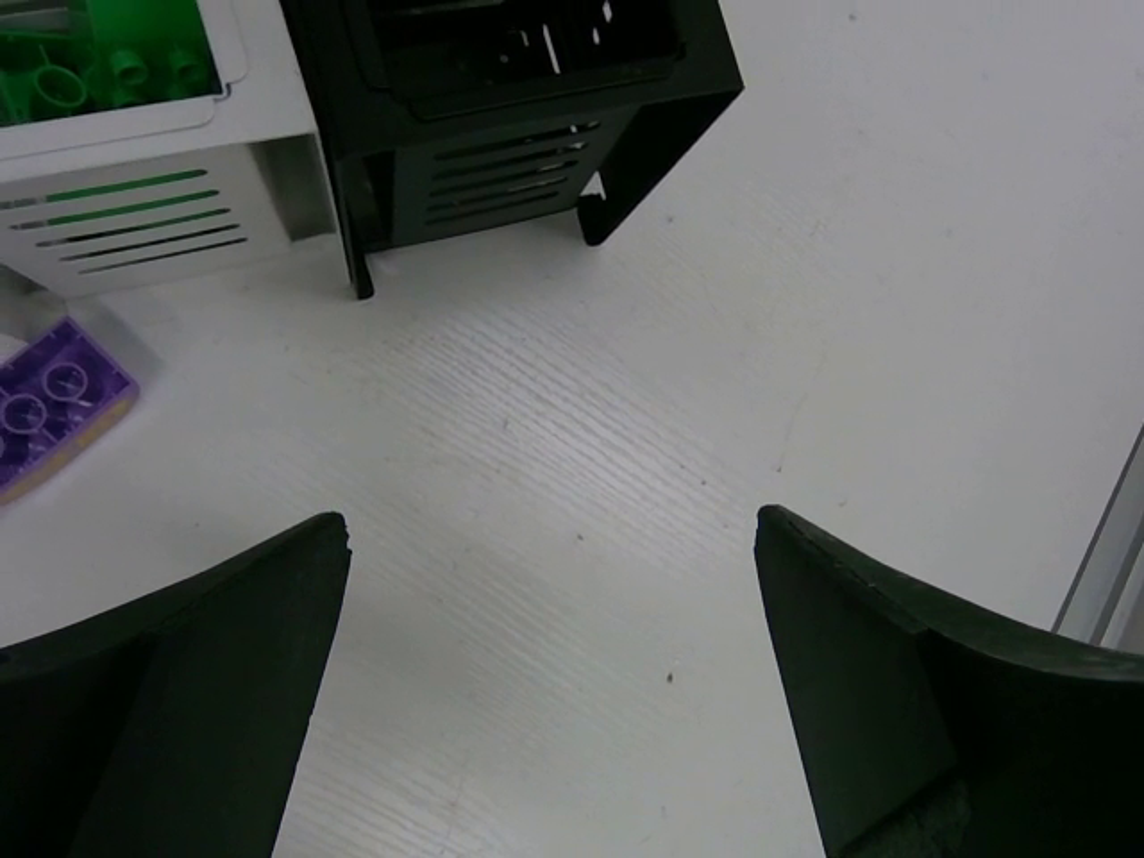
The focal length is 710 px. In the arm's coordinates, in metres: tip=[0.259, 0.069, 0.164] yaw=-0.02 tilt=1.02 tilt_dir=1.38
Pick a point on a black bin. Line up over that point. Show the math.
Black bin: pixel (517, 108)
Going straight down, the gripper lands at: (469, 524)
Error right in the picture ≈ -0.005 m (measured in the arm's xy plane; from this camera angle, the point appears right of the landing spot)
Error up in the picture ≈ 0.099 m
Picture right, in the arm's axes = (cos(yaw), sin(yaw)) = (cos(-0.02), sin(-0.02)) = (1.000, -0.020)
Picture up, in the arm's axes = (-sin(yaw), cos(yaw)) = (0.020, 1.000)
Move = error right · picture right + error up · picture up = -0.005 · (1.000, -0.020) + 0.099 · (0.020, 1.000) = (-0.003, 0.099) m
Goal = tip + move = (0.259, 0.069) + (-0.003, 0.099) = (0.256, 0.168) m
Length of the move = √((-0.003)² + 0.099²) = 0.099 m
Lined up before moving (within 0.02 m)? 0.099 ≥ 0.02, so no
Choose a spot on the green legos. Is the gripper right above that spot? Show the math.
Green legos: pixel (108, 61)
Going straight down, the gripper lands at: (469, 524)
Error right in the picture ≈ -0.114 m
Error up in the picture ≈ 0.133 m
Picture right, in the arm's axes = (cos(yaw), sin(yaw)) = (cos(-0.02), sin(-0.02)) = (1.000, -0.020)
Picture up, in the arm's axes = (-sin(yaw), cos(yaw)) = (0.020, 1.000)
Move = error right · picture right + error up · picture up = -0.114 · (1.000, -0.020) + 0.133 · (0.020, 1.000) = (-0.111, 0.135) m
Goal = tip + move = (0.259, 0.069) + (-0.111, 0.135) = (0.148, 0.204) m
Length of the move = √((-0.111)² + 0.135²) = 0.175 m
Lined up (within 0.02 m)? 0.175 ≥ 0.02, so no
